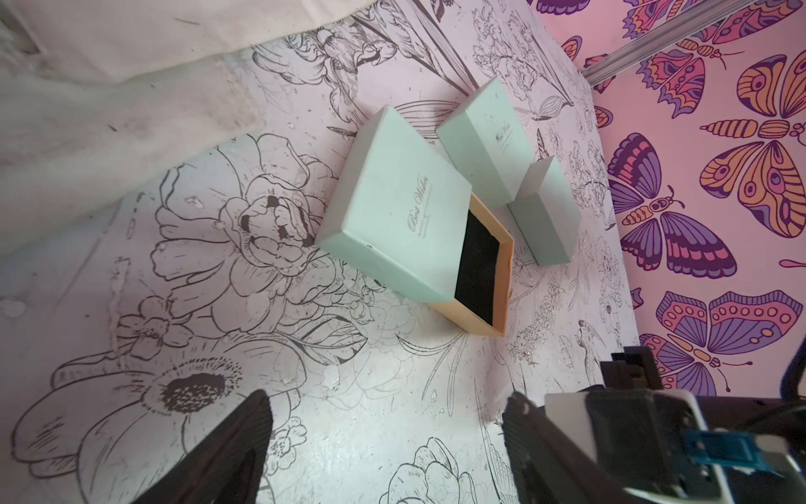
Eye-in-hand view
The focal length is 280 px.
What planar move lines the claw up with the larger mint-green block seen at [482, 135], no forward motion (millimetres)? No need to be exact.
84 right; 58 up
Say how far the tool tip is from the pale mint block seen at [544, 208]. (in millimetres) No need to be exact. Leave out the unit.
287
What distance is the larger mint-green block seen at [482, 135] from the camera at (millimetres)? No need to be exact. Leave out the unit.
252
